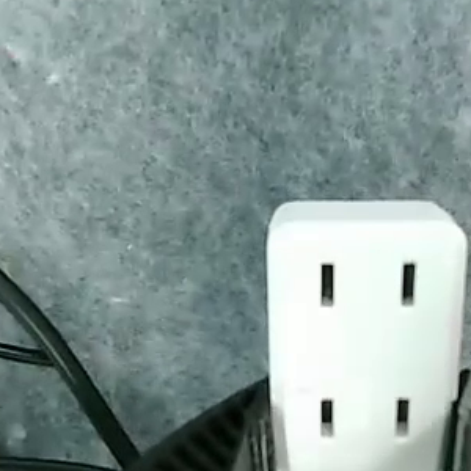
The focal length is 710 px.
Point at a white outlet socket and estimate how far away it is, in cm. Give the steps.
Location: (366, 288)
Edges: (269, 364), (459, 364)
Apparent size = 459 - 269 = 190 px
True size: about 3.2 cm
Distance = focal length * true size / apparent size = 710 * 3.2 / 190 = 12.0 cm
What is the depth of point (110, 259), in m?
0.160
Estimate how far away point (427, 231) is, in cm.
11.2
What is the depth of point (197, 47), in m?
0.141
